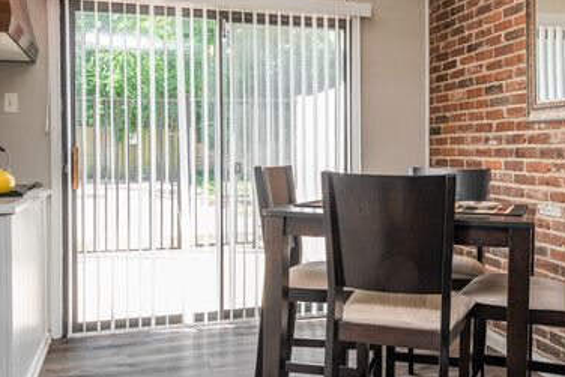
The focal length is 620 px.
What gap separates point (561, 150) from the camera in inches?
119

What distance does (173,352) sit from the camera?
369 centimetres

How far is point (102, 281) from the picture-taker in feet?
13.4

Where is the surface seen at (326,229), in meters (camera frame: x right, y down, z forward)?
(0.15, 0.13, 2.04)

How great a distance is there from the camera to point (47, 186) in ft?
13.0

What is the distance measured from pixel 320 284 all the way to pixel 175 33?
2.25m

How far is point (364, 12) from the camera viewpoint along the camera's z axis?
4.31 meters

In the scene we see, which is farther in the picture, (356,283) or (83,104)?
(83,104)

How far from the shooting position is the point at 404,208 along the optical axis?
1911mm

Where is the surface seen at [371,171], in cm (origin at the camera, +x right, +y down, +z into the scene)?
(65, -12, 444)

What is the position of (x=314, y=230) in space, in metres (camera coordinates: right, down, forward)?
(0.12, 0.15, 2.28)

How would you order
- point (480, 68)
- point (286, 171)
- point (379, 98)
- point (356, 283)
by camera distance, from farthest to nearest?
point (379, 98)
point (480, 68)
point (286, 171)
point (356, 283)

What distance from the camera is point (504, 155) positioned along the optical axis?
3553 millimetres

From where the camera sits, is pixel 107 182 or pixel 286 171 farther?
pixel 107 182

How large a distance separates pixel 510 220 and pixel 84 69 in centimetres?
286

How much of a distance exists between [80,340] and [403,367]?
198cm

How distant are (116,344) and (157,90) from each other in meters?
1.57

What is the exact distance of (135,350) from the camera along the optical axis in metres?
3.75

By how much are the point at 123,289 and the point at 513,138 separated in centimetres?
259

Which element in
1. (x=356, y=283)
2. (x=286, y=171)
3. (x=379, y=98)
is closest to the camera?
(x=356, y=283)

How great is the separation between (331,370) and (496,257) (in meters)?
2.02

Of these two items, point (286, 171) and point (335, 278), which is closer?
point (335, 278)

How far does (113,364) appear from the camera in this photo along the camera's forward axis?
353 cm
